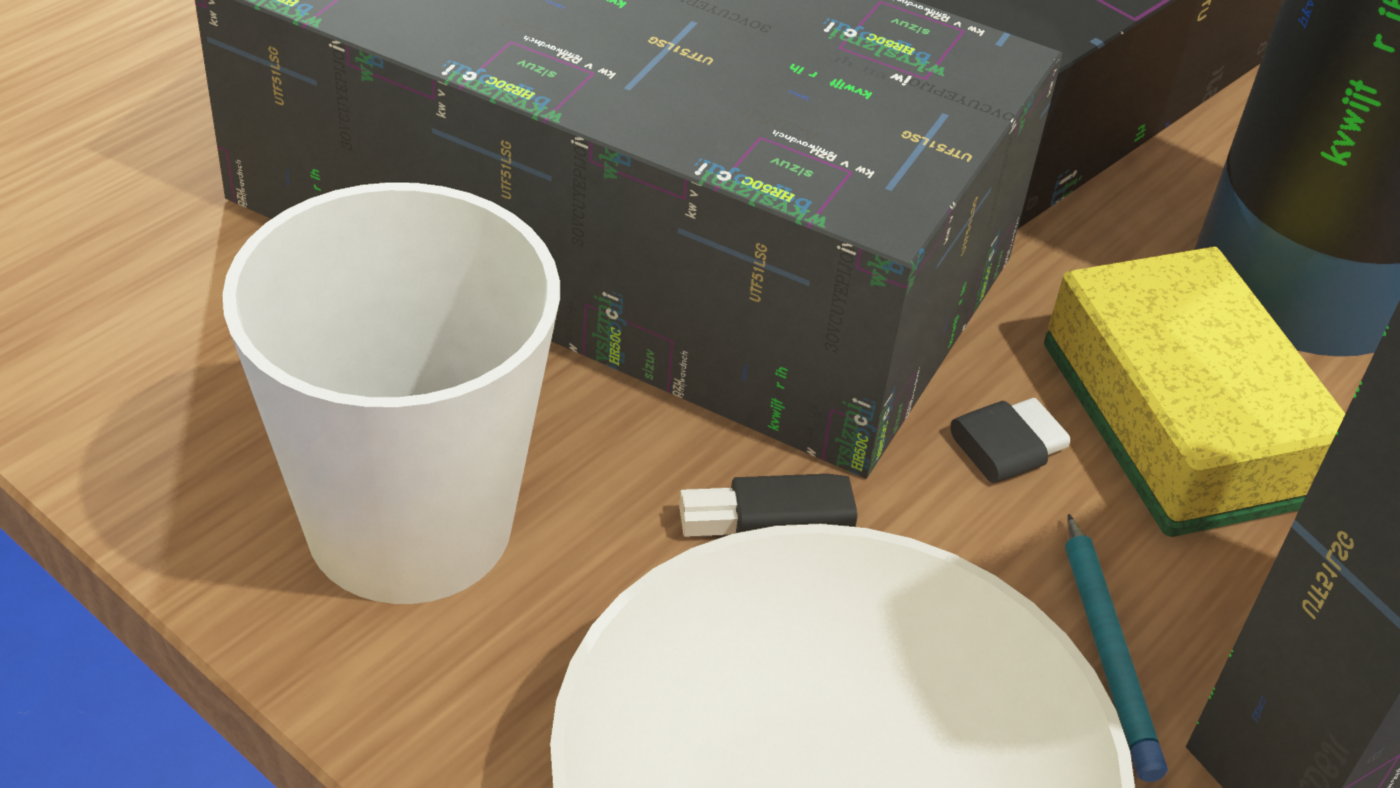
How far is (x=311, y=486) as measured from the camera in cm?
44.1

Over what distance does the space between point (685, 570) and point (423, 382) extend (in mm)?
99

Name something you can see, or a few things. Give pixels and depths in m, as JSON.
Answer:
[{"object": "sponge", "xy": [1192, 388], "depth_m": 0.511}, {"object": "box", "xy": [677, 173], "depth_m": 0.481}]

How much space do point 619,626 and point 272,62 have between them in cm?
21.3

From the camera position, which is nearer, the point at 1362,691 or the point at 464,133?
the point at 1362,691

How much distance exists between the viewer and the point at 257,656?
0.46 metres

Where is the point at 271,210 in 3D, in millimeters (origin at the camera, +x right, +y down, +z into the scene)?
(-140, -60, 579)

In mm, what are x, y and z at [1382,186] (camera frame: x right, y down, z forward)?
(202, -62, 524)

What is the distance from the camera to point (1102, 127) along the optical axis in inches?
24.00

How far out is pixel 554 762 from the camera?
407 millimetres

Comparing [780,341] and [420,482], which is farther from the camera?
[780,341]

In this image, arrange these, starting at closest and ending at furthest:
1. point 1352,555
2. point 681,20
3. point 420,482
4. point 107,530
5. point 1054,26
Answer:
point 1352,555, point 420,482, point 107,530, point 681,20, point 1054,26

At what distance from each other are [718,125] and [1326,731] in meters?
0.23

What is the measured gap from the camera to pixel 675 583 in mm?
451

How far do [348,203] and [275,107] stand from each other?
0.10 meters

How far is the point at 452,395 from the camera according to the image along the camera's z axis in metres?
0.41

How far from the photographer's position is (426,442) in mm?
419

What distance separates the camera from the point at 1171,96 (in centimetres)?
64.0
